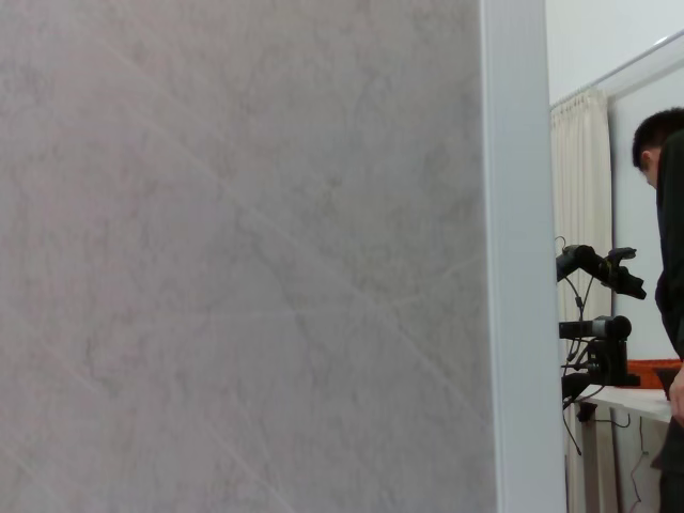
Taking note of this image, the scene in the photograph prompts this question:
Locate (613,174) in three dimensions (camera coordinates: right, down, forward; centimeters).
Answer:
(115.7, -36.4, 285.2)

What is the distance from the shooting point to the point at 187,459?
48.6cm

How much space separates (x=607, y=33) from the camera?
113.30 inches

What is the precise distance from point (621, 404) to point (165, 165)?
1.890 meters

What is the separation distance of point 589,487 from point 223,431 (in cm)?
254.2

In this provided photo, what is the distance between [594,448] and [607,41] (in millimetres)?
1747

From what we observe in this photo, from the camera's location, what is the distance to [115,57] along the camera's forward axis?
503mm

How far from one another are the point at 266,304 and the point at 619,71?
2.661 m

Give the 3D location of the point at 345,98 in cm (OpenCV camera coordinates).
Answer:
(-0.3, -13.1, 53.3)

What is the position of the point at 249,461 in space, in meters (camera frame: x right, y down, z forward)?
(-0.076, 0.154, 0.494)

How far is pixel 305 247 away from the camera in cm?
51.5

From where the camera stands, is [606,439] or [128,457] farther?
[606,439]

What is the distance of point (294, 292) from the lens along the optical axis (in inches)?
20.11

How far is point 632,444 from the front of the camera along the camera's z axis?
106.15 inches

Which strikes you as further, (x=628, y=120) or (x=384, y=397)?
(x=628, y=120)

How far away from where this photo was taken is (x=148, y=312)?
48.9 cm

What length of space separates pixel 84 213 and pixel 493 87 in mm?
343

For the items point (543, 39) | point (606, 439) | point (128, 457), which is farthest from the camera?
point (606, 439)

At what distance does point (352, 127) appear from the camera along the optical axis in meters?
0.531

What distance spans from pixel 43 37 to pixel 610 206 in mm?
2668

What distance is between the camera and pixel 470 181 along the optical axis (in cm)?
54.6

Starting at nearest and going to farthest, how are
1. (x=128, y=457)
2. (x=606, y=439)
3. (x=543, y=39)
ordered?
1. (x=128, y=457)
2. (x=543, y=39)
3. (x=606, y=439)
